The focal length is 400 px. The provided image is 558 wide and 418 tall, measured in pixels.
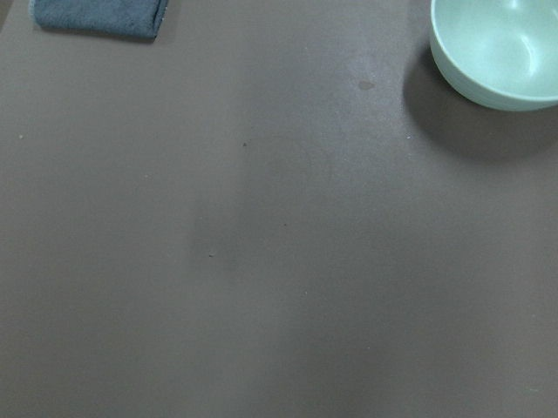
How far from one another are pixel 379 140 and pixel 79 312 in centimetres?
27.2

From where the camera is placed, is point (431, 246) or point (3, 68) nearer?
point (431, 246)

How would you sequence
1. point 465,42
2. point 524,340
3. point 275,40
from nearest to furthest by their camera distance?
point 524,340 → point 465,42 → point 275,40

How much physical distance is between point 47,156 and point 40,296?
0.389 ft

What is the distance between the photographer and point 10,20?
0.382 metres

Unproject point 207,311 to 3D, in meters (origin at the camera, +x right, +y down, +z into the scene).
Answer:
(-0.055, 0.079, 0.305)

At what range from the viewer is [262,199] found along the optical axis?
1.053 ft

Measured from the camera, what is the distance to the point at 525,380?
0.276 meters

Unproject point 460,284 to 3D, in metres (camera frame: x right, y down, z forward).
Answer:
(0.132, 0.056, 0.294)

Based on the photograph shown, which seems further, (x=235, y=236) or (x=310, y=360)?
(x=235, y=236)

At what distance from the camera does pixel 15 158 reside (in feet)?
1.144

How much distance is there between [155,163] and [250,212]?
0.300 ft

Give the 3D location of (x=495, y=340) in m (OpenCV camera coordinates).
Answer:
(0.152, 0.093, 0.283)

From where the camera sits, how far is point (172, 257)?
31.7 centimetres

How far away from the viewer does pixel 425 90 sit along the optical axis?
330 mm

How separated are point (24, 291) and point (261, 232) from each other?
19.5 centimetres

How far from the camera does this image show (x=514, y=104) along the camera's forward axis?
0.278 meters

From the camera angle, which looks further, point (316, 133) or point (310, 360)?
point (316, 133)

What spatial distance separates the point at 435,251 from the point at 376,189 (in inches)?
2.51

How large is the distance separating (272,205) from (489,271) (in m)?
0.168

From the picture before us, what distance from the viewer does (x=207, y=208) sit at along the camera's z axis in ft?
1.061

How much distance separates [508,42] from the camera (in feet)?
1.059

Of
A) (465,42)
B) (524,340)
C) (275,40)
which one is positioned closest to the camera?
(524,340)
